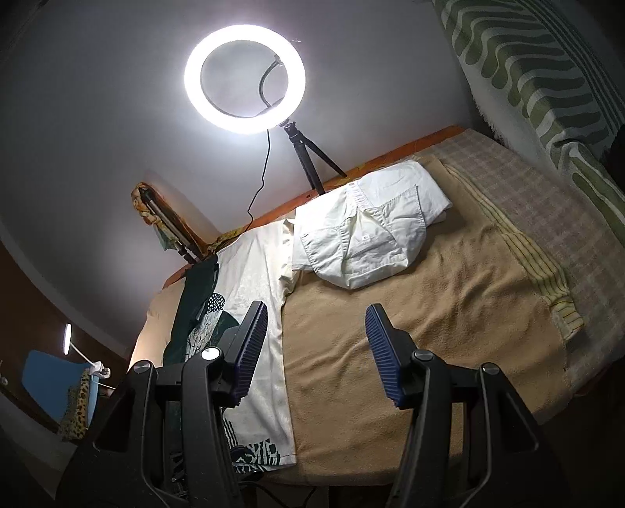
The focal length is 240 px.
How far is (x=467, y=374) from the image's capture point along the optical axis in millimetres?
63

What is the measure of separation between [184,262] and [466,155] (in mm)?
945

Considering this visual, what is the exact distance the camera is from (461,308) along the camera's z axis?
228 mm

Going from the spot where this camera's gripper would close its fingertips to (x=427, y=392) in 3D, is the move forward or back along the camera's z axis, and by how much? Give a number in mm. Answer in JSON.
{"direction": "back", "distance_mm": 74}

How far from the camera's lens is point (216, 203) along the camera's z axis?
666mm

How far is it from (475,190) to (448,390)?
1.293 ft

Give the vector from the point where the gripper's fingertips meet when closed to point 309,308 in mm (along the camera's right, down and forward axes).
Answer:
(-6, 57, 230)

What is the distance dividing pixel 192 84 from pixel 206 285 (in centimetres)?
48.7

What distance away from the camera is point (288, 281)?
1.322ft

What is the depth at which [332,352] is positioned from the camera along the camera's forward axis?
285 mm

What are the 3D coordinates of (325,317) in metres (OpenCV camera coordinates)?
(0.018, 0.100, 0.332)

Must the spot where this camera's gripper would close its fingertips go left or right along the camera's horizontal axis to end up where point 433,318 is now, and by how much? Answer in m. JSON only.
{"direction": "right", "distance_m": 0.136}

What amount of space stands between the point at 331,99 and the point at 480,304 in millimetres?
529

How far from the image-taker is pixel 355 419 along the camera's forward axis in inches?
8.23

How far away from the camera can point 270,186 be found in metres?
0.645

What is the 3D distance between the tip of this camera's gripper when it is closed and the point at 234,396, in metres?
0.072

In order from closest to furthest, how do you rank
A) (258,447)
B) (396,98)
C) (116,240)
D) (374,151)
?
(258,447)
(396,98)
(374,151)
(116,240)

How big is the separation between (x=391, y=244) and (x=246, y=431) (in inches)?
13.45

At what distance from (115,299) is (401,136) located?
151.1 cm

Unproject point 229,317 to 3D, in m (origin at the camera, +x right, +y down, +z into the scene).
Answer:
(-0.164, 0.138, 0.438)

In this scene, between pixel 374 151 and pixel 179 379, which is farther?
pixel 374 151

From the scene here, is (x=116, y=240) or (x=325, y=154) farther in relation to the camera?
(x=116, y=240)

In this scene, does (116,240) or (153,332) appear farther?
(116,240)

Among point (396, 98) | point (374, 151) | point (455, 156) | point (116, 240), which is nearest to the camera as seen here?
point (455, 156)

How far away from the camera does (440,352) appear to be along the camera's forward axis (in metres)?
0.212

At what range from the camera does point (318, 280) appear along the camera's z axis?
389 mm

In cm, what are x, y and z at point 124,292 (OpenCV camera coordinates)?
(-96.0, 23.4, 92.8)
